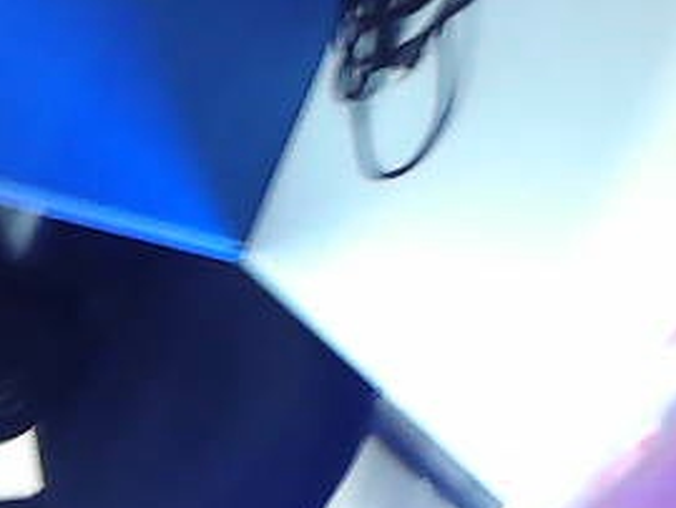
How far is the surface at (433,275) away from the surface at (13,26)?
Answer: 24.5 centimeters
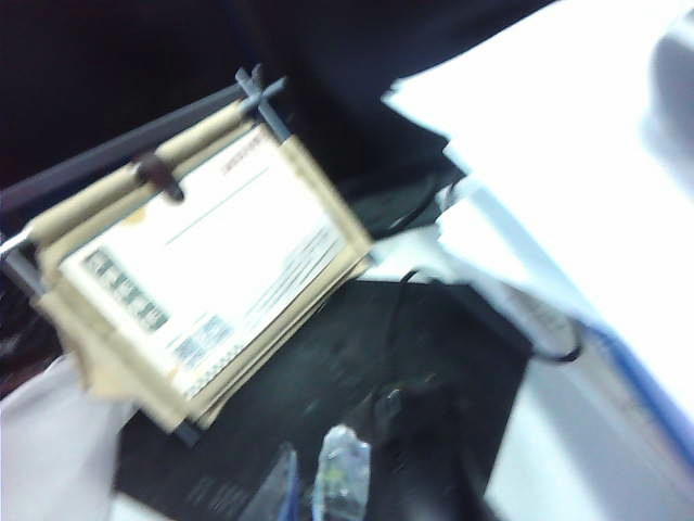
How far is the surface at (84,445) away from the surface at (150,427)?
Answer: 5.0 centimeters
